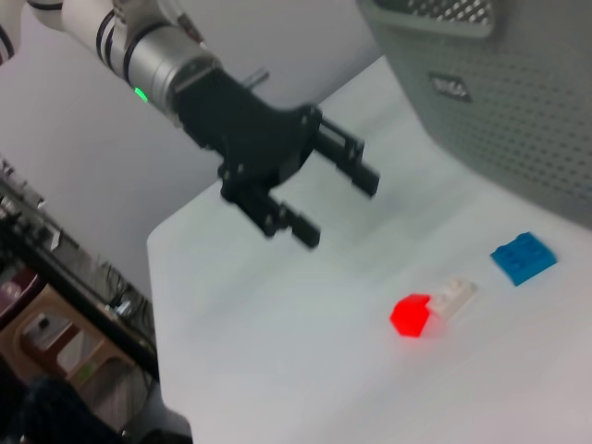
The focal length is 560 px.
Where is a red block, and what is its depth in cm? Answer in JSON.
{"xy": [410, 314], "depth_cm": 39.9}
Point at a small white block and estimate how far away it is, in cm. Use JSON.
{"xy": [445, 304], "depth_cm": 39.3}
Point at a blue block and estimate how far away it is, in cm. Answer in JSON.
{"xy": [524, 256], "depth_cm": 37.7}
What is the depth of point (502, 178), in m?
0.428
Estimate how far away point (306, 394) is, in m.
0.412
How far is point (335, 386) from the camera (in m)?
0.402
